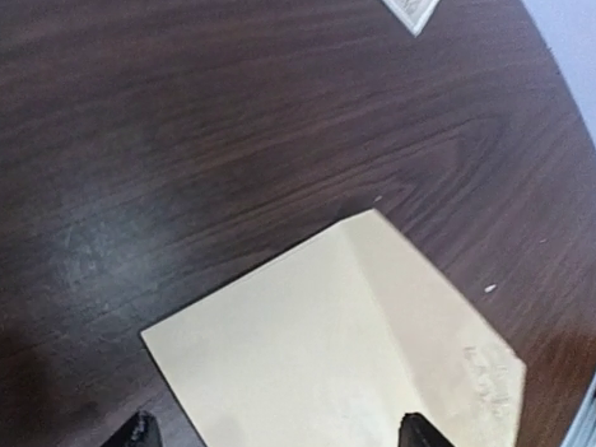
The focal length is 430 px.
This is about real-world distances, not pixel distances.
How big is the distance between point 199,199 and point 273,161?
0.143 feet

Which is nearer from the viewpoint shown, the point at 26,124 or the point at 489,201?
the point at 26,124

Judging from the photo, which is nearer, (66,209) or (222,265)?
(66,209)

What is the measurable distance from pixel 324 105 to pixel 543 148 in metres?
0.267

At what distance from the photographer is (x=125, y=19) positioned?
0.590 ft

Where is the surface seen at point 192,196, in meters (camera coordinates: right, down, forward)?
(-0.045, -0.011, 0.180)

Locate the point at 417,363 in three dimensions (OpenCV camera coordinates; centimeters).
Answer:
(6.7, 7.8, 22.4)

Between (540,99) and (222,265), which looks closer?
(222,265)

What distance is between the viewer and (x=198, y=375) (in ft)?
0.533

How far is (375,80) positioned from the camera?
25.8 centimetres

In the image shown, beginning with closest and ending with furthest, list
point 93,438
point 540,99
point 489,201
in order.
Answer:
point 93,438
point 489,201
point 540,99

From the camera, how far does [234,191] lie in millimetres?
191

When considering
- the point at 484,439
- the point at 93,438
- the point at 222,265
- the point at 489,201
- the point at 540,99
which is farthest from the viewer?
the point at 540,99

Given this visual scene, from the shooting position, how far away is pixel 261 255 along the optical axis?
0.191 meters

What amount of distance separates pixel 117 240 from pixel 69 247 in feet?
0.065

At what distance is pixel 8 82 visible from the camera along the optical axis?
14.5cm

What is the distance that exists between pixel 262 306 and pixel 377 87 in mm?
157

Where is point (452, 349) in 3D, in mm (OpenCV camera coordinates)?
(94, 76, 242)

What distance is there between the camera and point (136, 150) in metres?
0.171

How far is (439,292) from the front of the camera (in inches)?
9.68

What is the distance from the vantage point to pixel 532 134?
366 millimetres

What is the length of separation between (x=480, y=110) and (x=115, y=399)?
12.68 inches

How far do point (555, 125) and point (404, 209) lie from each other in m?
0.293
